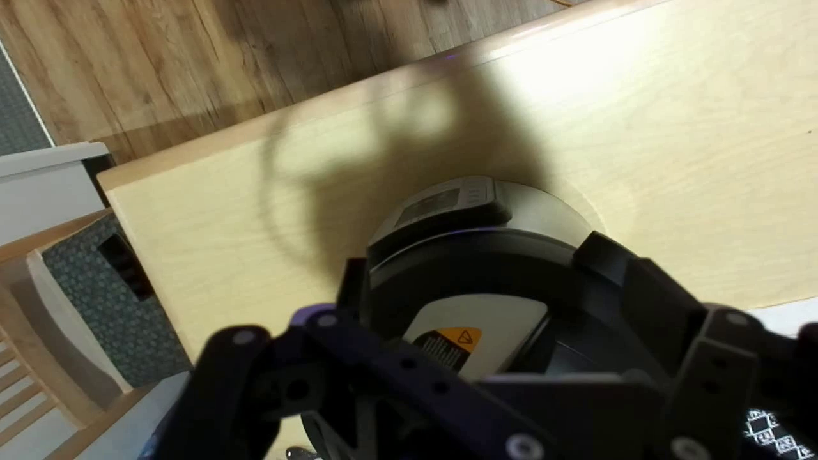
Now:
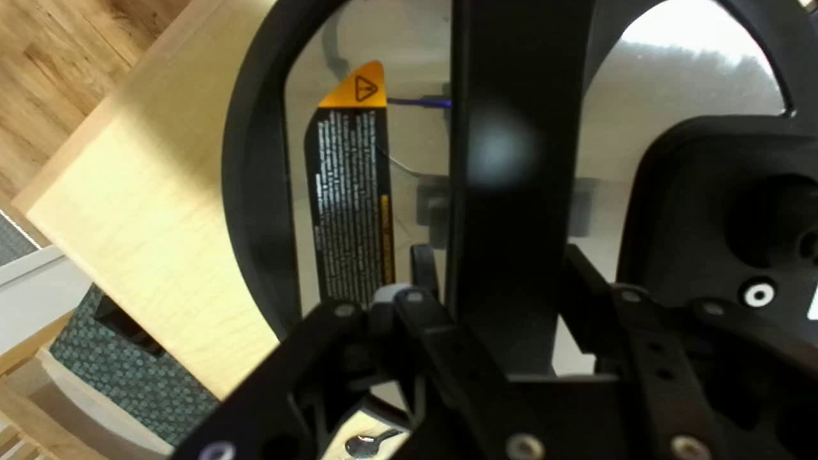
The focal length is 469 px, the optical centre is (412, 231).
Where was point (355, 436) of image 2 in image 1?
[296, 447]
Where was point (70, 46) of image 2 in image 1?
out of view
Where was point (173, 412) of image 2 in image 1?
[134, 348]
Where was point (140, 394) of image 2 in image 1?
[111, 323]
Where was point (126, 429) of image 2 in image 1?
[85, 344]
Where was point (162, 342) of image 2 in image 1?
[175, 324]
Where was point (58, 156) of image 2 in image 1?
[152, 160]
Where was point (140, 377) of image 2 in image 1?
[117, 309]
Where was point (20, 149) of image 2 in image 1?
[67, 47]
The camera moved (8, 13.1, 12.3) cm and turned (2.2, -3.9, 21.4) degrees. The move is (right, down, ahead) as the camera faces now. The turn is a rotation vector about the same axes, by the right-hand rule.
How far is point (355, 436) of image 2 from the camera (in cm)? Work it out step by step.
Same point in image 1: (296, 447)
Lens distortion: small
With the camera's turn undone = (296, 447) rotated by (-2.2, 3.9, -21.4) degrees = (417, 489)
Parallax in x = 417 - 355 = 62 px
Pixels from centre = 417 - 412 = 5 px
Depth = (focal length * move right - pixels from centre * move ahead) / parallax = (469 * 8 - 5 * 12.3) / 62 = (3752 - 61.5) / 62 = 3690.5 / 62 = 59.5 cm
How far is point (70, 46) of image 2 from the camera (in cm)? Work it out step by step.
Same point in image 1: out of view, so can't triangulate
Depth: about 121.9 cm
